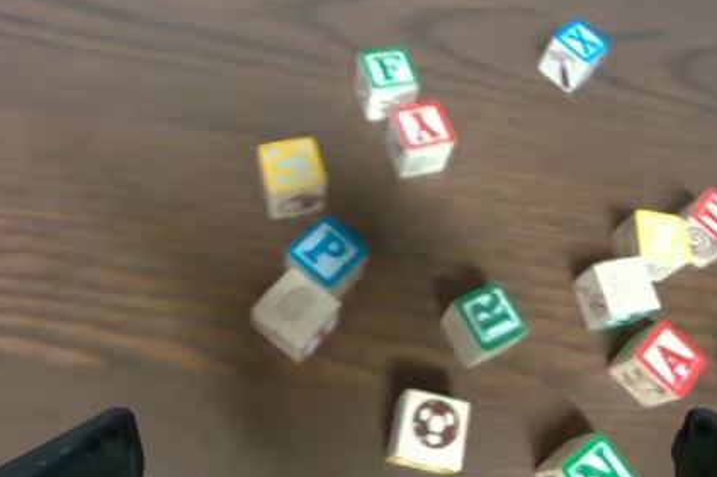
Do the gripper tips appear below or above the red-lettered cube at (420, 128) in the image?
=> Below.
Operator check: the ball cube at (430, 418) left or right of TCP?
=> Right.
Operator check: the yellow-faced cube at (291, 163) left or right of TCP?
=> Left.
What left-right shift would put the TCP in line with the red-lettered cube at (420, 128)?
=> Right 0.4 inches.
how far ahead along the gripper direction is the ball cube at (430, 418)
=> Around 4.6 inches.
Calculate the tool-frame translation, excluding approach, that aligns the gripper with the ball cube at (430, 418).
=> Right 0.5 inches; down 4.1 inches.
